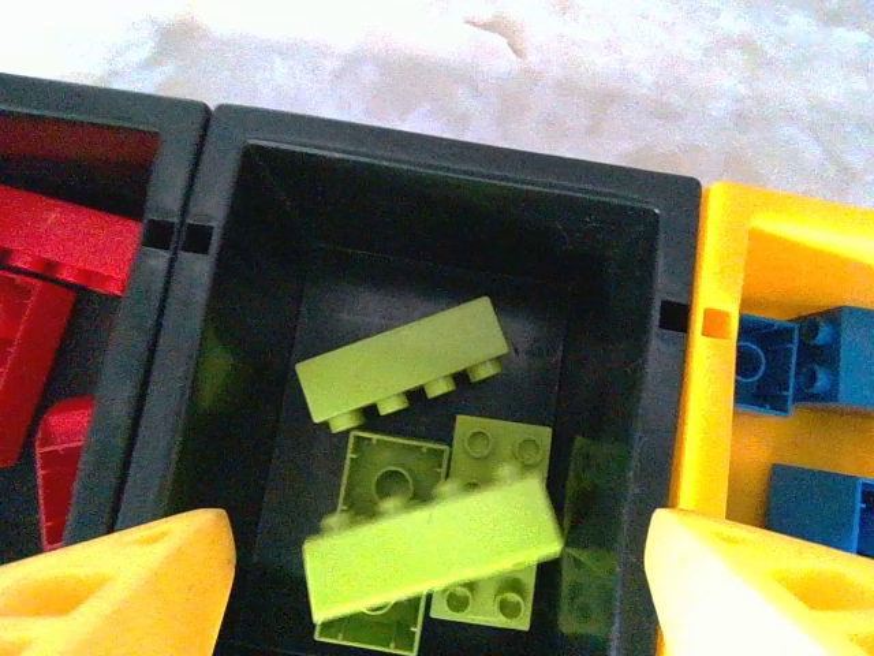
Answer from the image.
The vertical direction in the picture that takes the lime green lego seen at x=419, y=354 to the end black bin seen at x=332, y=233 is up.
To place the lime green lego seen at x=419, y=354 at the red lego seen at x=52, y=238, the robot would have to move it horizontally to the left in the image.
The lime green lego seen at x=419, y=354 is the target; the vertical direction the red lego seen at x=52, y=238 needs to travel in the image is down.
